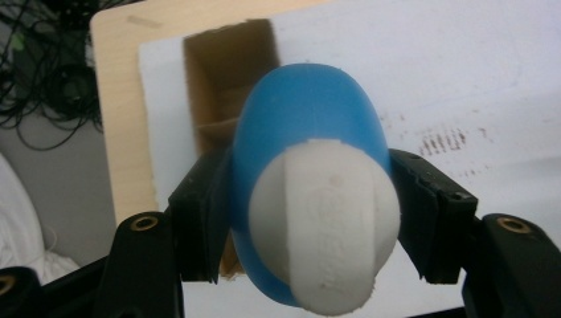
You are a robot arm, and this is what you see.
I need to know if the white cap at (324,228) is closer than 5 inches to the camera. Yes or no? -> Yes
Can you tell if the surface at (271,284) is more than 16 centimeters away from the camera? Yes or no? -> No
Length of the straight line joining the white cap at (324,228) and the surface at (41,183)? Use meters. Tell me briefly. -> The straight-line distance between the white cap at (324,228) and the surface at (41,183) is 1.538 meters.
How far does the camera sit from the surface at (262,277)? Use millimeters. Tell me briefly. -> The surface at (262,277) sits 92 millimeters from the camera.
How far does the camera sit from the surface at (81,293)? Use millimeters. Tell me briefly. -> The surface at (81,293) lies at roughly 63 millimeters from the camera.
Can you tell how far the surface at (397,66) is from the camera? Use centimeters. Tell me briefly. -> Along the camera's viewing axis, the surface at (397,66) is 45.4 centimeters out.
